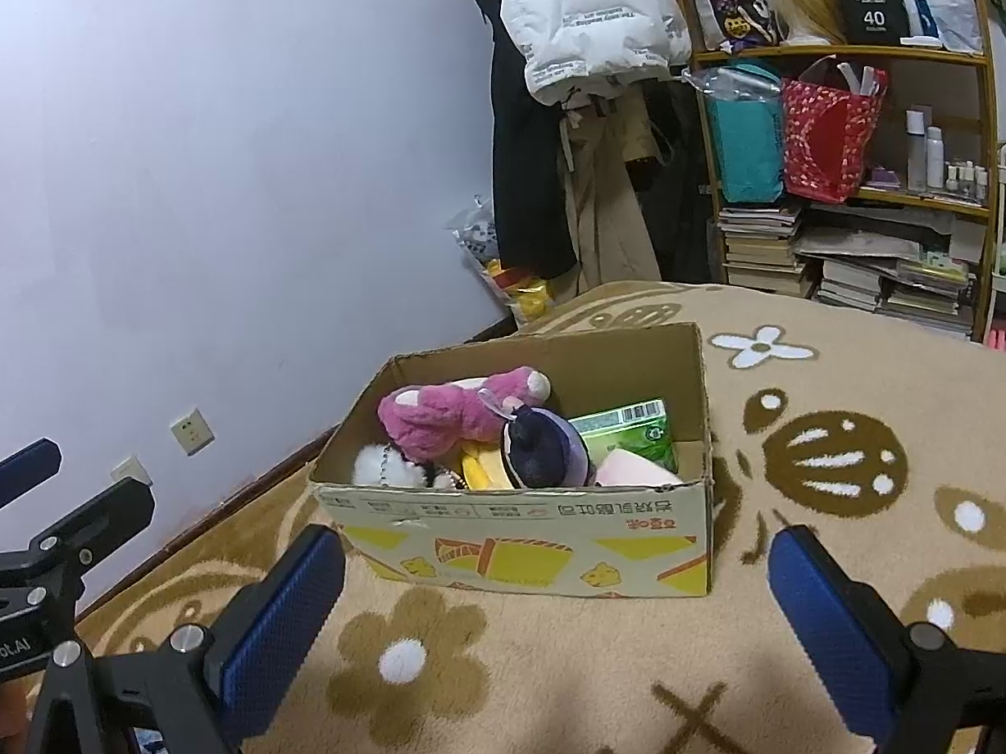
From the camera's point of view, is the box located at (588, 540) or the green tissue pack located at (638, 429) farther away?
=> The green tissue pack
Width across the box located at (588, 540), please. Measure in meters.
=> 0.18 m
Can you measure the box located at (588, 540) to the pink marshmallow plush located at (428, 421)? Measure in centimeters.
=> 13 cm
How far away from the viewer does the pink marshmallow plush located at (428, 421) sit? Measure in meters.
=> 0.32 m
